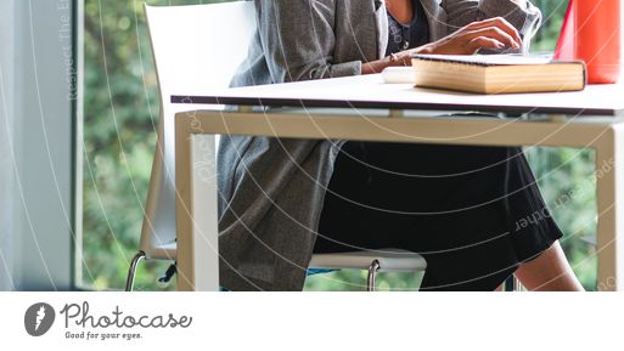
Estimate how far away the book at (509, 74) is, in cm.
380.0
